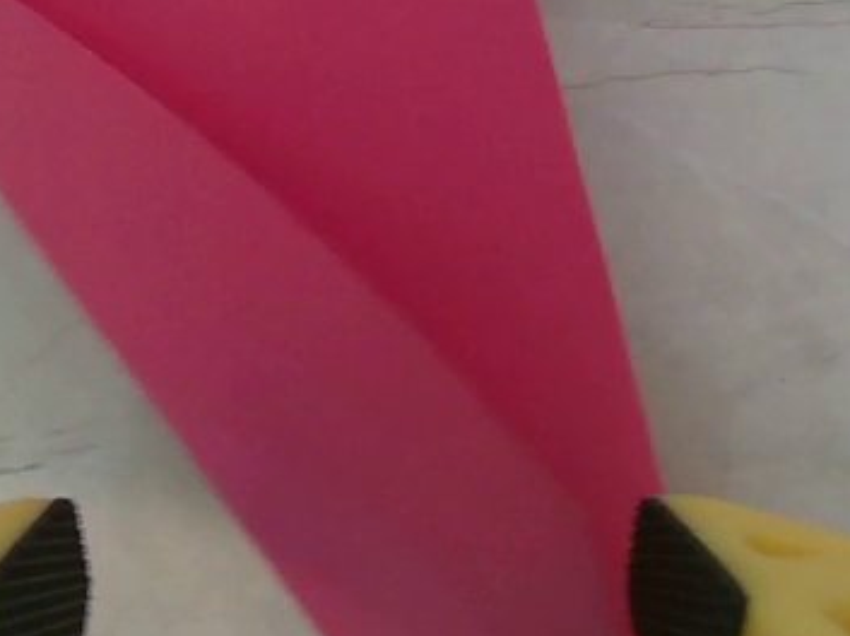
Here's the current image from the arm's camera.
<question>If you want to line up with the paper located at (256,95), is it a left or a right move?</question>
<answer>Left</answer>
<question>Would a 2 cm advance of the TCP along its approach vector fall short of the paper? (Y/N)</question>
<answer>Y</answer>
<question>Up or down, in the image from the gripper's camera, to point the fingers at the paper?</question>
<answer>Up</answer>
